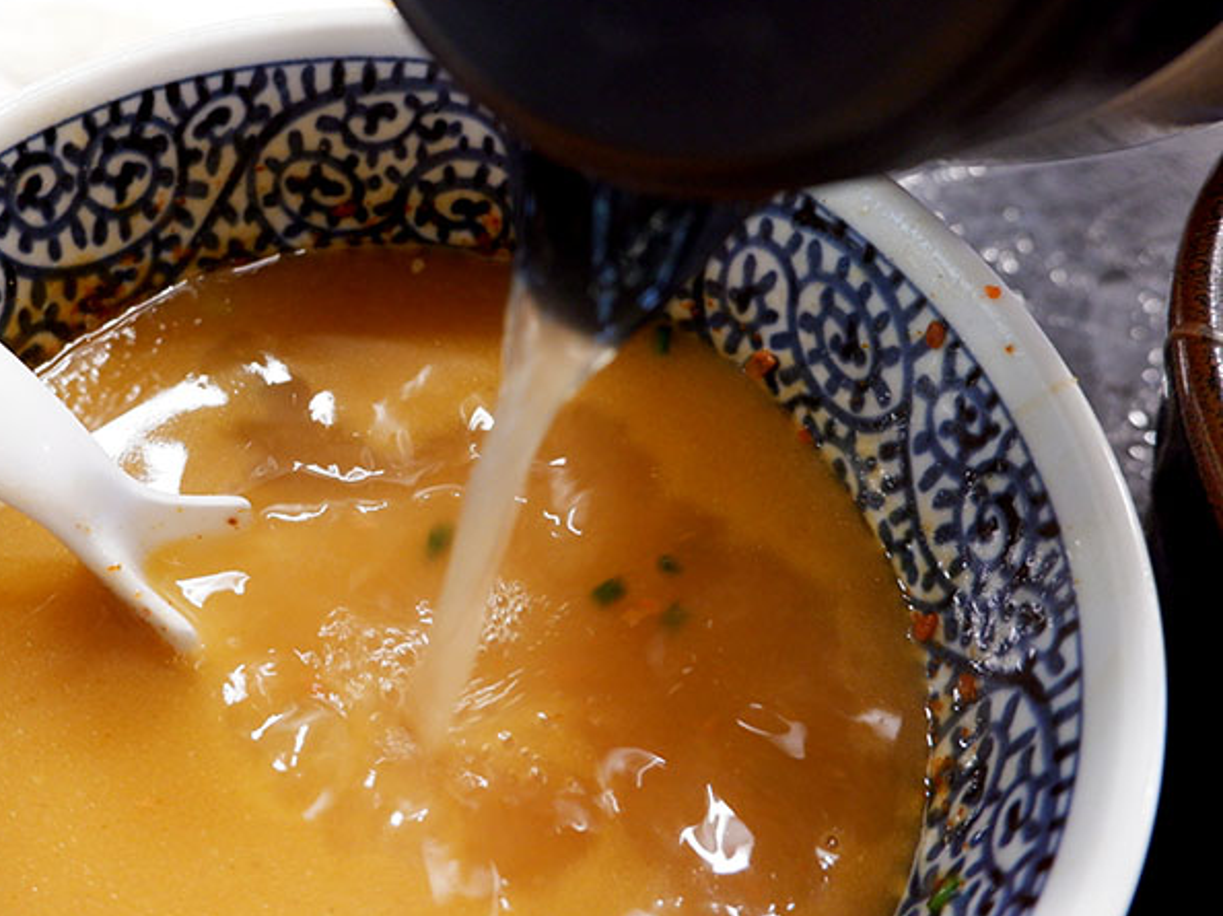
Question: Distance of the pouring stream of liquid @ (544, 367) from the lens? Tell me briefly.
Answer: About 22.9 centimeters from the camera.

